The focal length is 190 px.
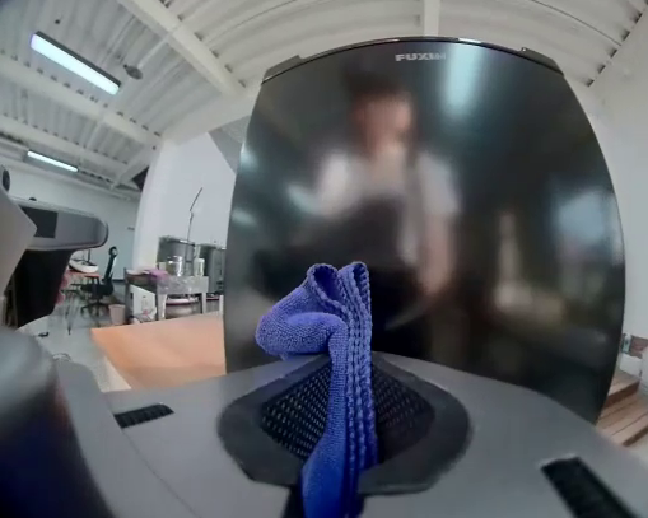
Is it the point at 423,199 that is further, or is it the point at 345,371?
the point at 423,199

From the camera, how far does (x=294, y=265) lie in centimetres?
15.5

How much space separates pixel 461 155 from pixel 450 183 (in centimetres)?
2.6

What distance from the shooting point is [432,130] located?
0.117 metres

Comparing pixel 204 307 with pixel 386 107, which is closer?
pixel 386 107

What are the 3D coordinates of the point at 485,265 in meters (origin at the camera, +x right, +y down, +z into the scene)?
(0.104, 0.004, 0.099)

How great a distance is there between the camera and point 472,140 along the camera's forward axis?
10.5cm

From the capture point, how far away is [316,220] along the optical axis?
0.150m

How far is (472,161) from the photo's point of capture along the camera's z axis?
0.105 metres

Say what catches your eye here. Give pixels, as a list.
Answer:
- blue cloth [330,311]

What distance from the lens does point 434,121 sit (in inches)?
4.57

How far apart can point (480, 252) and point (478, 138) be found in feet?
0.295

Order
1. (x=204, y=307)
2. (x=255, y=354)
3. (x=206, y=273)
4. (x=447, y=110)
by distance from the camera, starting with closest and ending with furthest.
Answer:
(x=447, y=110), (x=255, y=354), (x=204, y=307), (x=206, y=273)

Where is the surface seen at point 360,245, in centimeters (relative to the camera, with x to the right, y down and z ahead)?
(2.6, -1.0, 13.4)

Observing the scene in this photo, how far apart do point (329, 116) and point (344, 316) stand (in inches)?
6.72

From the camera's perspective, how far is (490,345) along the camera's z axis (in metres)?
0.092

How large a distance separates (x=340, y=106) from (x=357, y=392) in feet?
0.707

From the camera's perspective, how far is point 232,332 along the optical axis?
7.10 inches
